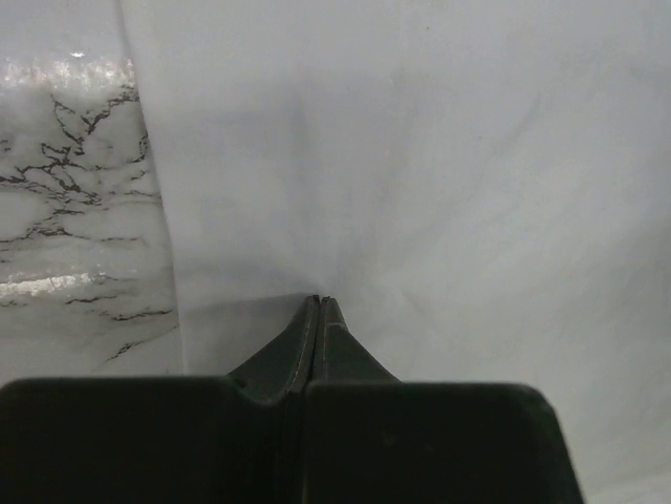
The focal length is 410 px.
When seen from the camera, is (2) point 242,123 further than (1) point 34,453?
Yes

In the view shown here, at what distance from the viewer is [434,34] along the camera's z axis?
5.43 inches

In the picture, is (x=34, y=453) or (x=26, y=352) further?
(x=26, y=352)

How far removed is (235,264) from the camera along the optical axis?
13.8 cm

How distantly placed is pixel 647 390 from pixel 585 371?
0.06 metres

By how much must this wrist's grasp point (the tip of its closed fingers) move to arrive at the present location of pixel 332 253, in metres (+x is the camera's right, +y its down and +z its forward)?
(0.004, -0.020, 0.000)

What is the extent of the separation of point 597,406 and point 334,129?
8.73 inches

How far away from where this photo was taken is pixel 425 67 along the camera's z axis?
0.460 feet

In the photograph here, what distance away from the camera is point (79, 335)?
12.8cm

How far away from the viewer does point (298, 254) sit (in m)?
0.14

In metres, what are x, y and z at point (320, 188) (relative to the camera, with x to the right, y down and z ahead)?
(-0.006, -0.023, 0.141)

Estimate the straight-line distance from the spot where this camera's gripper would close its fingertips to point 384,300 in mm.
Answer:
28

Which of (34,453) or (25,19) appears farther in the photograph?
(25,19)

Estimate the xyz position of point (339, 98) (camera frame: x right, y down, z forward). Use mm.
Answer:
(0, -52, 134)

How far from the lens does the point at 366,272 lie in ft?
0.51

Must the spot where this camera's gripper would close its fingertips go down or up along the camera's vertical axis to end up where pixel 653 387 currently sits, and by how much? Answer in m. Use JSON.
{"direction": "down", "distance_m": 0.062}

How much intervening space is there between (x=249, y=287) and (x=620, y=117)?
0.568ft

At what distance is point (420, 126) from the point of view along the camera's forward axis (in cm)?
14.6

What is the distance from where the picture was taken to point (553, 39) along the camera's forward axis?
0.505 feet

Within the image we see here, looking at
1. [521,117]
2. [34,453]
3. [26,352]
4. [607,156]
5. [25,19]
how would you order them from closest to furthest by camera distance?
[34,453], [25,19], [26,352], [521,117], [607,156]

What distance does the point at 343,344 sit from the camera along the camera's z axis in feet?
0.33

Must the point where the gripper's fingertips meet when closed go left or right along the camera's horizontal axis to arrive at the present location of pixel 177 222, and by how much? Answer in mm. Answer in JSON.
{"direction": "left", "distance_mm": 44}

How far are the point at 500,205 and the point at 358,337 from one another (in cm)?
8.0

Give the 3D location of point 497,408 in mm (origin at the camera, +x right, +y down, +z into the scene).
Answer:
(12, 12, 32)

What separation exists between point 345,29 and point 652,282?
209 millimetres

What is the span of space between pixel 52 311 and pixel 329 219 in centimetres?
9.1

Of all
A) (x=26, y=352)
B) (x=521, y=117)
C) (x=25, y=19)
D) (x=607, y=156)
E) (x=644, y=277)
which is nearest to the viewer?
(x=25, y=19)
